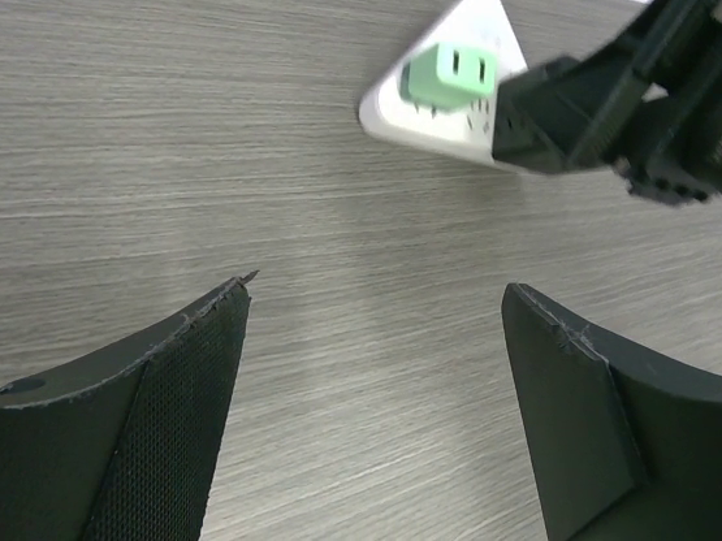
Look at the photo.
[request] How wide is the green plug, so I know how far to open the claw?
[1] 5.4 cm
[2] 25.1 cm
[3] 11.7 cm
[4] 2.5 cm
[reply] [1] 5.4 cm
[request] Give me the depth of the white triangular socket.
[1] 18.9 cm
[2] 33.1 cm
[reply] [2] 33.1 cm
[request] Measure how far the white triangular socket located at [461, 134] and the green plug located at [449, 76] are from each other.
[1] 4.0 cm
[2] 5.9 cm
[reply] [2] 5.9 cm
